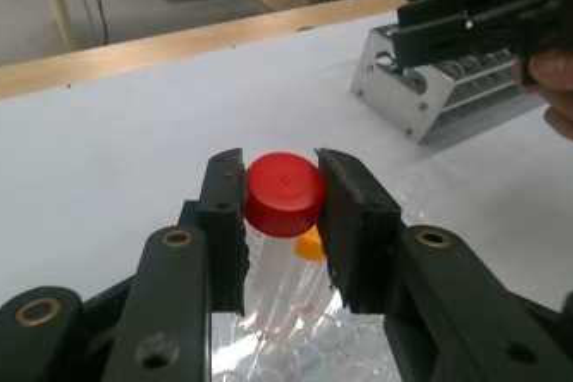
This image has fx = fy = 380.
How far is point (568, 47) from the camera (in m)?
0.182
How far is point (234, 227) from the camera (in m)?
0.079
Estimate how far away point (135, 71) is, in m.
0.417
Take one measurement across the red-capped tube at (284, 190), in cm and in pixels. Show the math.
Real span ≈ 2.6 cm
Edges: (282, 238), (287, 152)
Apparent span = √((287 - 282)² + (238 - 152)²) = 86 px
